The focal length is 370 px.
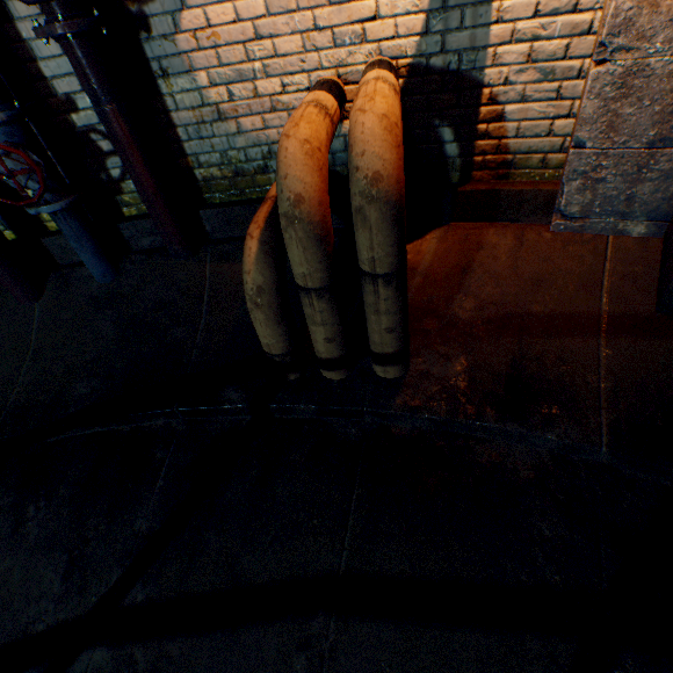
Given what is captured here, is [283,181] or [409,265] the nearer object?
[283,181]

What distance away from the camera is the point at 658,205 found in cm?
198

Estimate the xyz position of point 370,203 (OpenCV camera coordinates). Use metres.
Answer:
(0.13, -0.51, 1.43)

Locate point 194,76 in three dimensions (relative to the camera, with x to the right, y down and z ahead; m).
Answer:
(-0.87, -1.60, 2.29)

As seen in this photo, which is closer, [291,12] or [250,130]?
[291,12]

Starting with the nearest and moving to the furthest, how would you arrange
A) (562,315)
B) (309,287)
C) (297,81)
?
1. (309,287)
2. (562,315)
3. (297,81)

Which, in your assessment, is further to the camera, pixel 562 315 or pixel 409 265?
pixel 409 265

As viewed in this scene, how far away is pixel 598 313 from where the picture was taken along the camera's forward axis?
2.06 m

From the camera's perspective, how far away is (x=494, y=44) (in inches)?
76.1

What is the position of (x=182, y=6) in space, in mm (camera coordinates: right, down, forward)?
(-849, -1830, 2070)

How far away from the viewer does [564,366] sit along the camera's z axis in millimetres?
1940

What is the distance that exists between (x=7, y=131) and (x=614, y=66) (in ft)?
10.6

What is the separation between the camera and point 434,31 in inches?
77.3

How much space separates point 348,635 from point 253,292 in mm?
1477

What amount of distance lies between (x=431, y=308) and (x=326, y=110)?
125 centimetres

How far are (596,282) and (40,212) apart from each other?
11.3ft

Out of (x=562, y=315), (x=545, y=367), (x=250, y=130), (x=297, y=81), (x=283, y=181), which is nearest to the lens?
(x=283, y=181)

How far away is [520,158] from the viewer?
2.25 meters

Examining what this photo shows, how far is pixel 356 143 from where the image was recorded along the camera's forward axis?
1.41 m

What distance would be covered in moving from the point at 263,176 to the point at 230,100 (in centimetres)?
50

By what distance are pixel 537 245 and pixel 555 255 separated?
0.40 ft

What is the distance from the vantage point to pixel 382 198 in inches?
55.6

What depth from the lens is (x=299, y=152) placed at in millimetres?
1478
